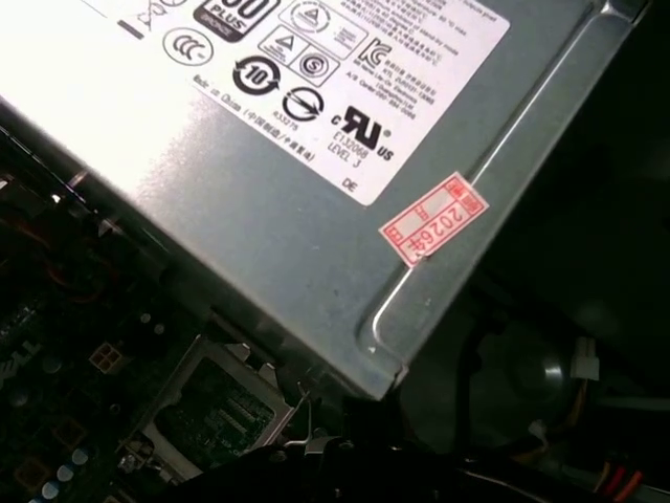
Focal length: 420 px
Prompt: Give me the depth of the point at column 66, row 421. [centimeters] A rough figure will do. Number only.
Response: 17

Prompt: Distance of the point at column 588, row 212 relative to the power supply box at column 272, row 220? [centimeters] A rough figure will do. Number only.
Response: 12

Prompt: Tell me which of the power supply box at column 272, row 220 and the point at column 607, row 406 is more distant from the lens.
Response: point at column 607, row 406

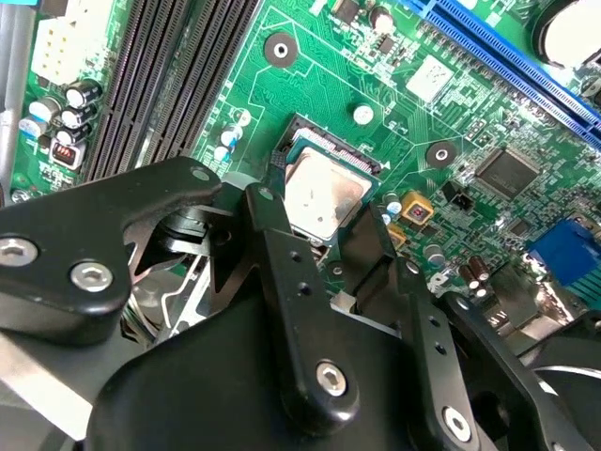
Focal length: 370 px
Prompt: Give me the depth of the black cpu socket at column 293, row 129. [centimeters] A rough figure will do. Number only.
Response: 15

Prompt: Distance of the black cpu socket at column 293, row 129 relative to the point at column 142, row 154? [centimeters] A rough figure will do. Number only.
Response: 6

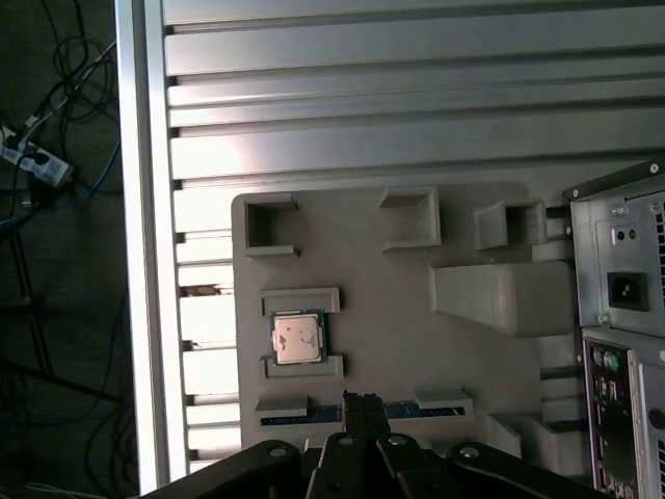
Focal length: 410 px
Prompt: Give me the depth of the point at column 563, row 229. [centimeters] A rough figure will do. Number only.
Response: 31

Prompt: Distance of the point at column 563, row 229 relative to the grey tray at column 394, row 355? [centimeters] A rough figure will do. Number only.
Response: 16

